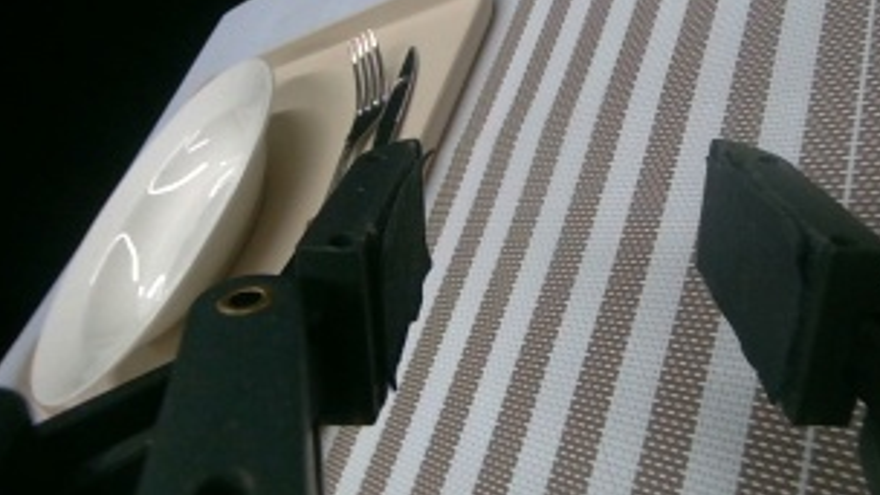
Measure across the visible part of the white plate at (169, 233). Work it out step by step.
Physical span ≈ 20.1 cm
Edge pixels: (52, 407), (270, 79)
Span in the image = √((270 - 52)² + (407 - 79)²) = 394 px
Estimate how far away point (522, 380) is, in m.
0.172
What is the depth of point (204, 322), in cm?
6.7
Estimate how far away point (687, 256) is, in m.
0.159
